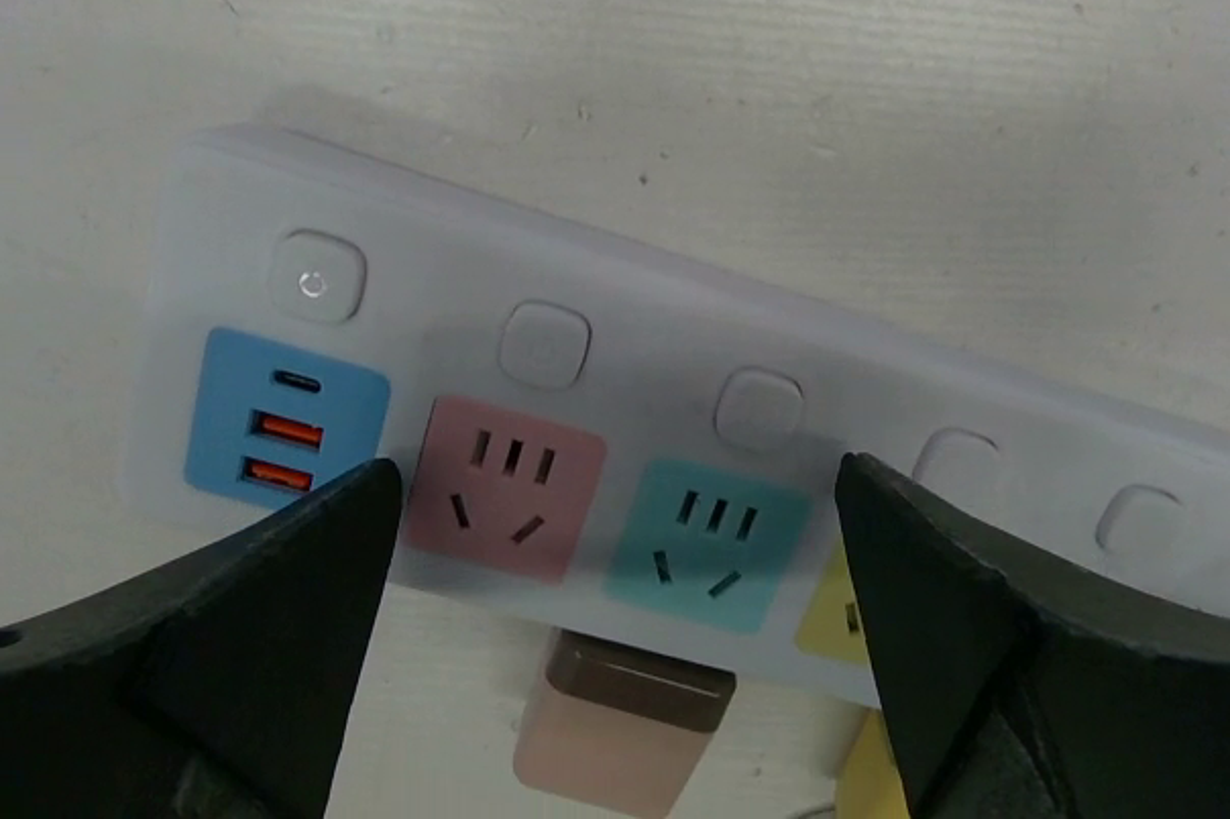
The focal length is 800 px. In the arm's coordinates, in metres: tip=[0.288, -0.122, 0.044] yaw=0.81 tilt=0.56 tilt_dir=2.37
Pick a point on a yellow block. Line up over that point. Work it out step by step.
Yellow block: pixel (866, 769)
Going straight down, the gripper lands at: (621, 462)
Offset right in the picture: about 0.060 m
Offset up in the picture: about -0.091 m
Picture right, in the arm's axes = (cos(yaw), sin(yaw)) = (cos(0.81), sin(0.81)) = (0.689, 0.724)
Picture up, in the arm's axes = (-sin(yaw), cos(yaw)) = (-0.724, 0.689)
Move = offset right * picture right + offset up * picture up = 0.060 * (0.689, 0.724) + (-0.091) * (-0.724, 0.689) = (0.107, -0.019) m
Goal = tip + move = (0.288, -0.122) + (0.107, -0.019) = (0.395, -0.141) m
Length of the move = sqrt(0.107^2 + (-0.019)^2) = 0.109 m
Lined up already (within 0.02 m)? 0.109 >= 0.02, so no
